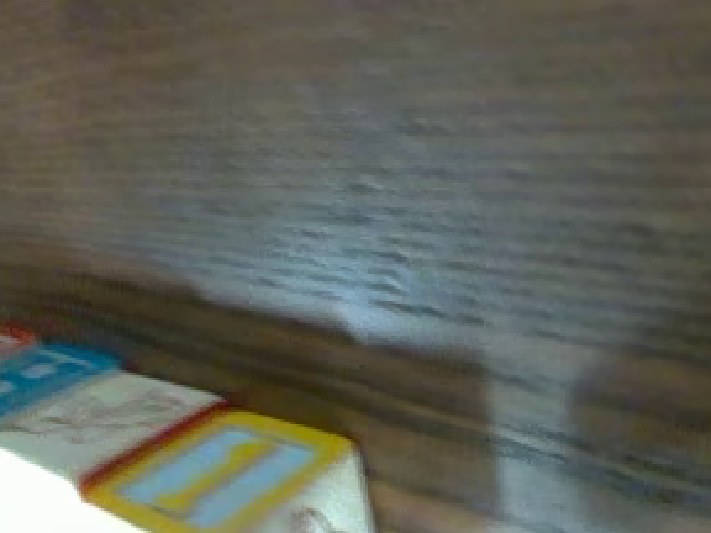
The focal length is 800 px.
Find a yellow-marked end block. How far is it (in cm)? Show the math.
Location: (196, 489)
Edges: (132, 522), (317, 430)
Apparent size = √((317 − 132)² + (522 − 430)²) = 207 px
True size ≈ 3.0 cm
Depth = focal length × true size ÷ apparent size = 800 × 3.0 ÷ 207 = 11.6 cm
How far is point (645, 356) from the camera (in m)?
0.084
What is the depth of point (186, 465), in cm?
11.8
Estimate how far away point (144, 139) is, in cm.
12.6
